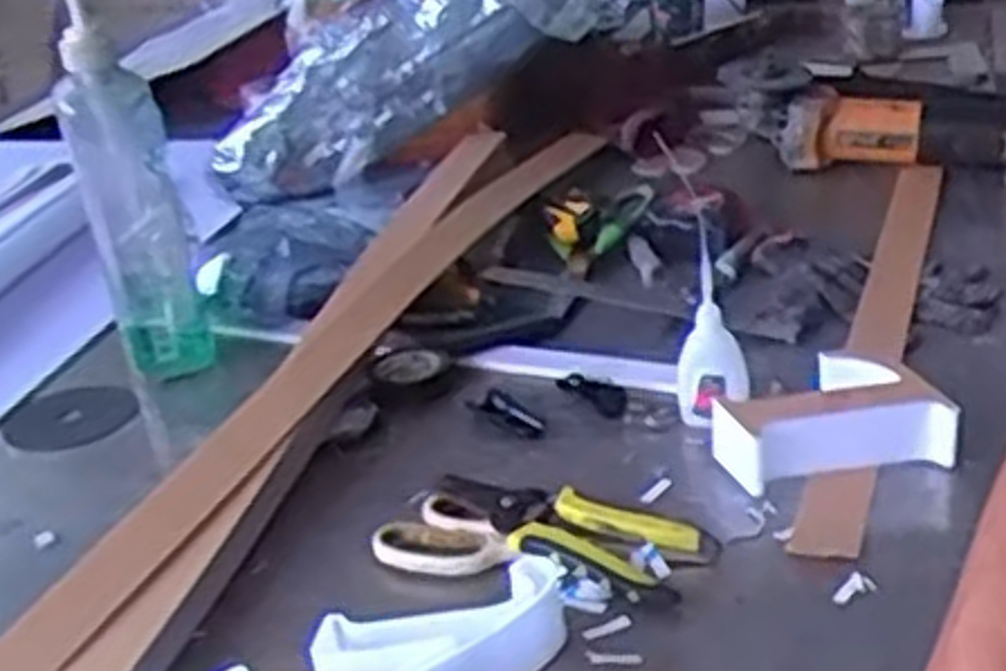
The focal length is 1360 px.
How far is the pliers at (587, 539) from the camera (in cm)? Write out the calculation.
Edge pixels: (438, 486), (707, 563)
True size parallel to the image plane ≈ 15.7 cm
Apparent size = sqrt((707 - 438)^2 + (563 - 486)^2) = 280 px
Distance = focal length * true size / apparent size = 1360 * 15.7 / 280 = 76.3 cm
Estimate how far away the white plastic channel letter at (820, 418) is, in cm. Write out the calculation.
Edge pixels: (710, 445), (959, 407)
True size parallel to the image plane ≈ 15.3 cm
Apparent size = sqrt((959 - 710)^2 + (445 - 407)^2) = 252 px
Distance = focal length * true size / apparent size = 1360 * 15.3 / 252 = 82.6 cm
